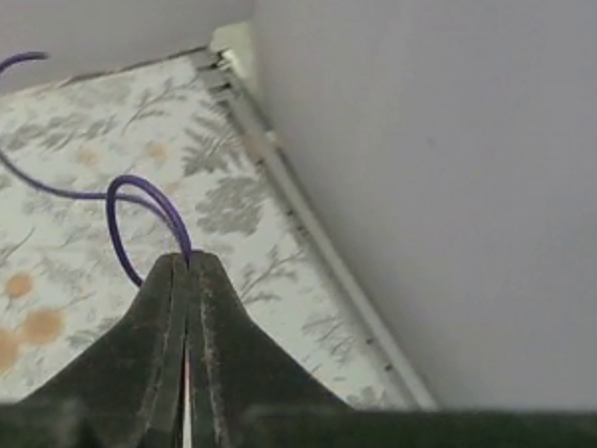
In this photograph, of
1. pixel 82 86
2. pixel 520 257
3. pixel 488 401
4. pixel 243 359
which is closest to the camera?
pixel 243 359

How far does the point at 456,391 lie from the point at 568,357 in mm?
119

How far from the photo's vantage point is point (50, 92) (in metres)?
0.672

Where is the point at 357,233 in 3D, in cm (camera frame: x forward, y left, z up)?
(63.3, -4.5, -0.7)

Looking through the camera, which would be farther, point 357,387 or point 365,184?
point 365,184

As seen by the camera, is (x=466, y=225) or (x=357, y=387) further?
(x=357, y=387)

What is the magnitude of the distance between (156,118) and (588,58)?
0.387m

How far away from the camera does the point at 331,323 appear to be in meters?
0.581

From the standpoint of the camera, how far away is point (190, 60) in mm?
727

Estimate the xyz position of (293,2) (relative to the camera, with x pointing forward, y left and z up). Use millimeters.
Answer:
(647, 5, 185)

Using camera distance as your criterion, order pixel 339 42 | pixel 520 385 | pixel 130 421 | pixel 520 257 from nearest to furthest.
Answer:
pixel 130 421 → pixel 520 257 → pixel 520 385 → pixel 339 42

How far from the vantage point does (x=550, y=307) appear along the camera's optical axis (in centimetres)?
46.5

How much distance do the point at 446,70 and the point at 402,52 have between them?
0.045m

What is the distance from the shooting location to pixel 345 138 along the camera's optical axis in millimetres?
618

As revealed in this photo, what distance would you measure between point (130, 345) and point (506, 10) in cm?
37.9

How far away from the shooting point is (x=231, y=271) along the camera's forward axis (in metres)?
0.592

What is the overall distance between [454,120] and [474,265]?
0.305 ft

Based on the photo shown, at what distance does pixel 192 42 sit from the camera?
0.739 metres

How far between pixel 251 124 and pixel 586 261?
356 millimetres

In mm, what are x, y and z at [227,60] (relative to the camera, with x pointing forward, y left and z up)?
(765, 70, 162)

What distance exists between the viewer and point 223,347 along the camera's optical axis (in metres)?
0.098

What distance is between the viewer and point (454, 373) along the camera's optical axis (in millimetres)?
565

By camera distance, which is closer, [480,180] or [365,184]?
[480,180]
